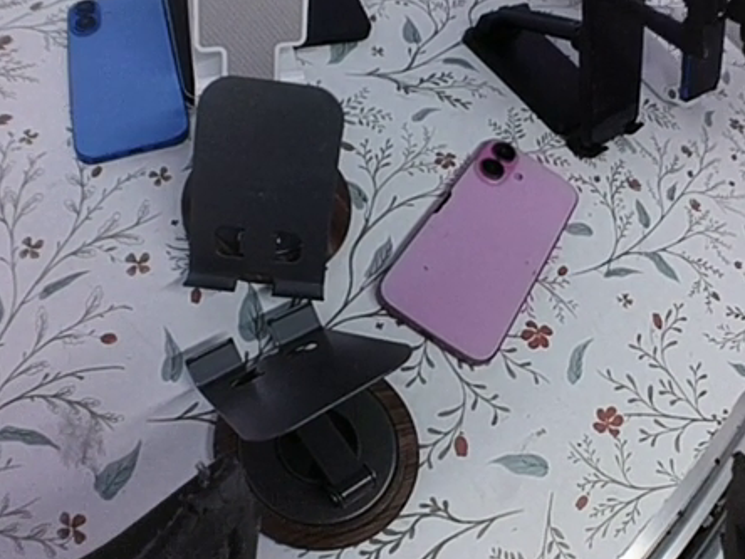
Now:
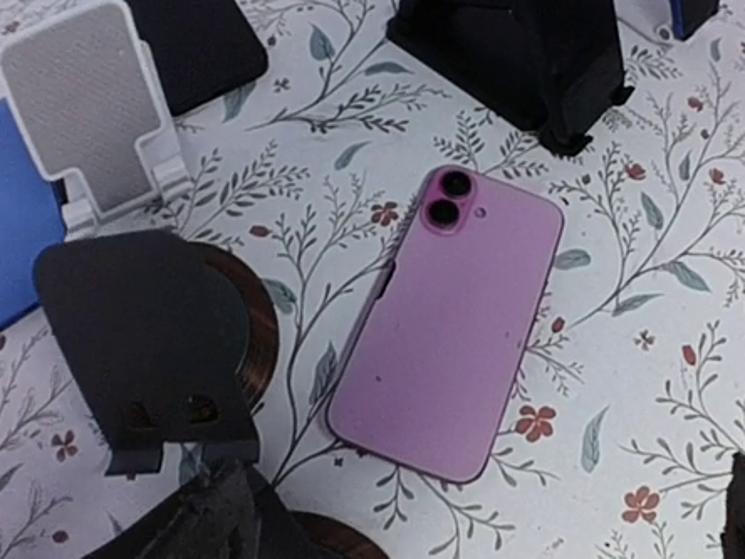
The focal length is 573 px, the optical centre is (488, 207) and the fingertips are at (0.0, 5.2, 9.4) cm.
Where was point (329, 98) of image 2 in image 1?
[413, 71]
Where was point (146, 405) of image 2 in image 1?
[242, 234]
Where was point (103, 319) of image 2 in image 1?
[245, 147]
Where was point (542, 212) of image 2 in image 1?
[563, 190]
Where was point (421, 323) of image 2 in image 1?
[464, 238]
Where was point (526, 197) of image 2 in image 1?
[552, 176]
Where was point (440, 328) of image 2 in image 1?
[478, 245]
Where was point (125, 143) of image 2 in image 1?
[268, 43]
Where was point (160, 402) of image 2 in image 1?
[256, 233]
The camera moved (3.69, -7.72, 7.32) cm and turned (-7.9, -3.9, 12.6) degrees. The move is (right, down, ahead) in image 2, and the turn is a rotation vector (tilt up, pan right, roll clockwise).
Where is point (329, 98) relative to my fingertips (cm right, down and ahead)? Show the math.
Same point in image 1: (413, 71)
Lens distortion: small
Without the rotation = (413, 71) rotated by (7.9, 3.9, -12.6) degrees = (412, 3)
Disparity in y = 3 - 98 = -95 px
Pixels from centre = 3 - 207 = -204 px
Depth = (focal length * move down - pixels from centre * move ahead) / disparity = (573 * (-7.72) - (-204) * 7.32) / (-95) = (-4423.56 - (-1493.28)) / (-95) = -2930.28 / (-95) = 30.8 cm
Right of the camera ≈ -8.8 cm
Down from the camera ≈ -6.1 cm
From the fingertips = (right, down, depth) - fingertips = (-8.8, -6.1, 30.8) - (0.0, 5.2, 9.4) = (-8.8, -11.3, 21.4) cm
Between the fingers? no
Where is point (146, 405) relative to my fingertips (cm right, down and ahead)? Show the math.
Same point in image 1: (242, 234)
Lens distortion: too large to triangulate
Depth ≈ 18.8 cm
Right of the camera ≈ -13.4 cm
Down from the camera ≈ 7.8 cm
From the fingertips = (right, down, depth) - fingertips = (-13.4, 7.8, 18.8) - (0.0, 5.2, 9.4) = (-13.4, 2.6, 9.4) cm
Between the fingers? no
